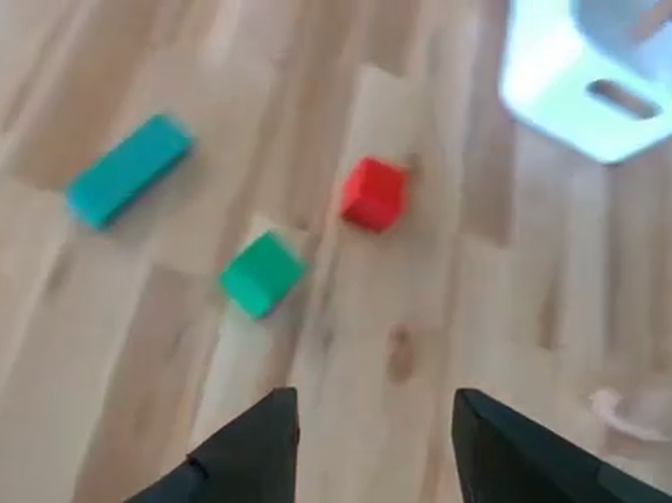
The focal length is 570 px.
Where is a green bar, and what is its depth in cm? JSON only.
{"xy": [129, 169], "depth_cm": 29.8}
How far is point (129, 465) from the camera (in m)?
0.273
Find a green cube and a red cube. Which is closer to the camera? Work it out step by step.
Green cube: at (262, 275), depth ≈ 29.3 cm
Red cube: at (372, 192), depth ≈ 33.3 cm
Depths: 29.3 < 33.3
Closer: green cube
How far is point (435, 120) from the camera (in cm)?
41.0
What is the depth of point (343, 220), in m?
0.356
